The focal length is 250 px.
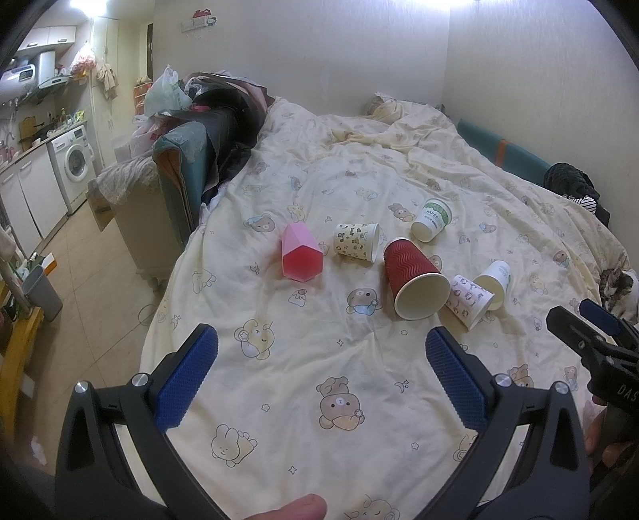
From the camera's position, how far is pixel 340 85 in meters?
1.338

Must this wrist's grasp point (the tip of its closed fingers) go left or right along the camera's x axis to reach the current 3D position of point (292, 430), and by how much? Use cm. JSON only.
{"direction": "left", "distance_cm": 3.0}

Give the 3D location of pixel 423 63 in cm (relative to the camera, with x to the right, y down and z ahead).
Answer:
(74.8, -141.0, 126.8)

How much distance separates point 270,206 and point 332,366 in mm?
324

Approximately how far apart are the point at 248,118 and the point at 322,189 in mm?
662

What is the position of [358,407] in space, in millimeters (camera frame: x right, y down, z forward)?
(42, 170, 238)

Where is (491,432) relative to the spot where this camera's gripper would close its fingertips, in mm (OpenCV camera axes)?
(46, 12, -90)

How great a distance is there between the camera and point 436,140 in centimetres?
104.9

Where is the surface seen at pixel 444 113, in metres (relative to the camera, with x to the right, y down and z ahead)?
(0.892, -1.035, 1.393)

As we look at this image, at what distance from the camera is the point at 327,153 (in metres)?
0.833

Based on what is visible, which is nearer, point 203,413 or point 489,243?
point 203,413

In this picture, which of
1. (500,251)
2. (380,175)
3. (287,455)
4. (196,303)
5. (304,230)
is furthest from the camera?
(380,175)

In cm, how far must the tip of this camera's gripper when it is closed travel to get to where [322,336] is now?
19.7

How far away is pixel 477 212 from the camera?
0.594 meters

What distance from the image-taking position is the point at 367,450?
19.4 cm

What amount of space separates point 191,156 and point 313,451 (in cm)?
53.7

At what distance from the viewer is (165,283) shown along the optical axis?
0.924 meters

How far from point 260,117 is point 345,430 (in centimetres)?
118.9

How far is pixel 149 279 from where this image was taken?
2.883 feet

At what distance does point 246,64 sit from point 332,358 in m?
1.646

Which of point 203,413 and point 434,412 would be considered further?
point 434,412

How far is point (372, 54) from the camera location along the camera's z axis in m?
1.218

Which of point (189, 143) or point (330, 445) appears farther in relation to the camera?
point (189, 143)

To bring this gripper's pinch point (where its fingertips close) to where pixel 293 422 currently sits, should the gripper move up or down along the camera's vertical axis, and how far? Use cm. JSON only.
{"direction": "down", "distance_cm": 14.1}

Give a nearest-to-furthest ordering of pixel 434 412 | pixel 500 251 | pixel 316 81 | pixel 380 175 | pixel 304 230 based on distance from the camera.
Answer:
pixel 434 412 < pixel 304 230 < pixel 500 251 < pixel 380 175 < pixel 316 81

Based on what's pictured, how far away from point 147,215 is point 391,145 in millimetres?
1052

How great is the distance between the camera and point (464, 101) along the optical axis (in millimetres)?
1228
